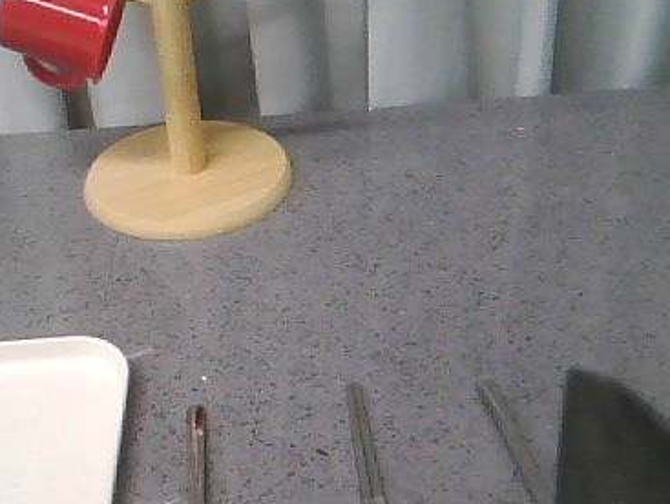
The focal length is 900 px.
In the depth comparison of the point at column 625, row 50 and the spoon handle at column 521, row 464, the closer one is the spoon handle at column 521, row 464.
In this image, the depth of the point at column 327, row 141 is roughly 27.1 inches.
From where the picture was taken, the point at column 75, row 108 is about 28.7 inches away.
The real-world distance between the spoon handle at column 521, row 464 and the point at column 75, row 108 is approximately 18.8 inches.
The distance from the camera to the point at column 360, row 199 is 24.4 inches.
